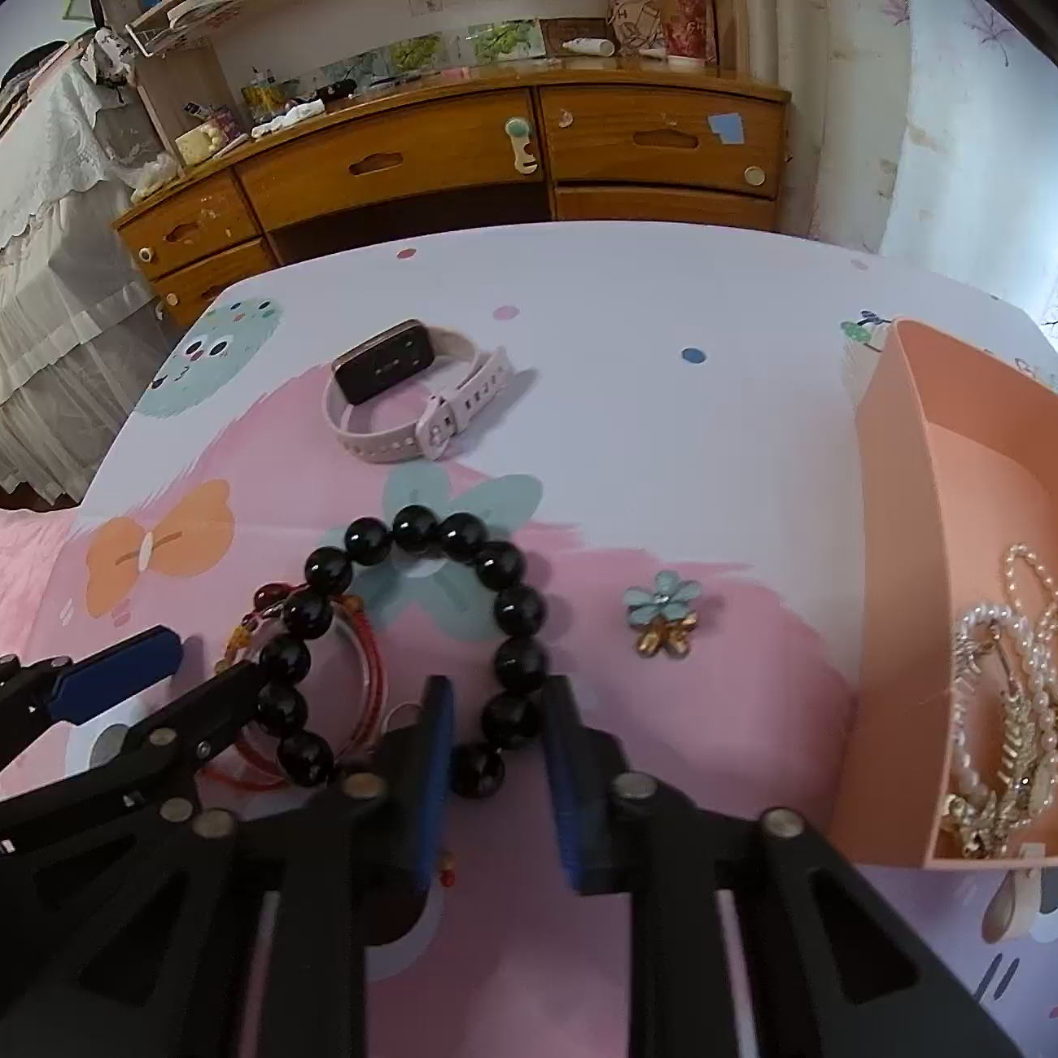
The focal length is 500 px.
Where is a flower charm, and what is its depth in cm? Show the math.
Pixel: (663, 611)
Edge pixels: (661, 647), (663, 570)
Size in pixels = √((663 − 661)² + (647 − 570)²) = 77 px
Real size ≈ 2.1 cm
Depth = focal length × real size ÷ size in pixels = 500 × 2.1 ÷ 77 = 13.6 cm
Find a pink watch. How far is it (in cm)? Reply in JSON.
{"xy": [410, 347], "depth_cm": 19.2}
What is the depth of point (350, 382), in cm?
18.9
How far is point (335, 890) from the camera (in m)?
0.053
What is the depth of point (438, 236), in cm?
27.9
